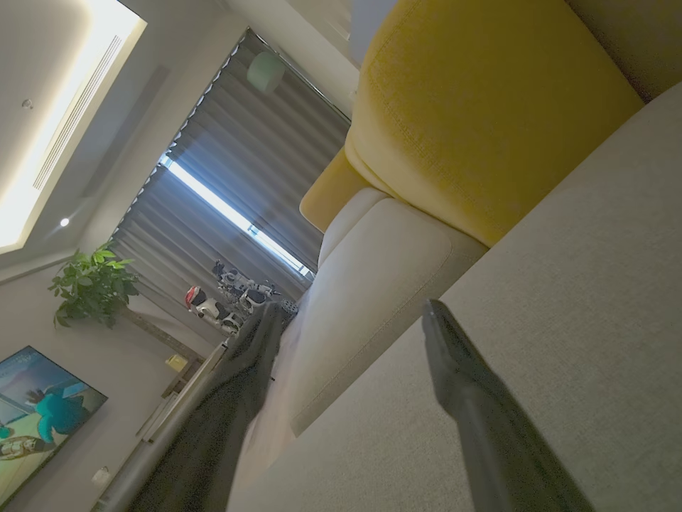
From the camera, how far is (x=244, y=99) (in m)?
3.67

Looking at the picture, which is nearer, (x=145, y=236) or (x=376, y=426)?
(x=376, y=426)

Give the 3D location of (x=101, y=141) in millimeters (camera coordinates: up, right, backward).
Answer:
(1069, -2250, -3361)

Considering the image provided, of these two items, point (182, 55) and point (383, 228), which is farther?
point (182, 55)

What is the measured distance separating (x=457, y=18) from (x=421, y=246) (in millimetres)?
402

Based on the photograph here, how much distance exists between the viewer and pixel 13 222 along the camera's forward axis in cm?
293.3

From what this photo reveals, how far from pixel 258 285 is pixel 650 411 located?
3.66 m

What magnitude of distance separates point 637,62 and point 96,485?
3085mm

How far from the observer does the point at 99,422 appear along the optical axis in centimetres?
255.3

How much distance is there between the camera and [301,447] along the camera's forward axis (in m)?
0.47

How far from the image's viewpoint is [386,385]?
403mm

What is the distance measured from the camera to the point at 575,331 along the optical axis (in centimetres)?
24.2

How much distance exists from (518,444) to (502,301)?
303 millimetres

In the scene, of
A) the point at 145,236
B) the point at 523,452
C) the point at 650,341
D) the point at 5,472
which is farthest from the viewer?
the point at 145,236

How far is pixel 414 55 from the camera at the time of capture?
1.688 feet

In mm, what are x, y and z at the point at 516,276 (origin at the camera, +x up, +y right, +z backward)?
(-20, 177, -347)

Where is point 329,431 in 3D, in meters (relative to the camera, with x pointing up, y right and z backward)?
(-0.231, -0.016, -0.444)

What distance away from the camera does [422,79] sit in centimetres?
51.9

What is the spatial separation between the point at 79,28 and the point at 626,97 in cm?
327.2

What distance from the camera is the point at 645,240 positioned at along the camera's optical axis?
0.818ft

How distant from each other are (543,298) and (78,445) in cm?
313.0

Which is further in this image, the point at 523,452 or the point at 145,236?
the point at 145,236

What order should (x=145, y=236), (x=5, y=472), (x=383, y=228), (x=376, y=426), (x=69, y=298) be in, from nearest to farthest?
(x=376, y=426), (x=383, y=228), (x=5, y=472), (x=69, y=298), (x=145, y=236)
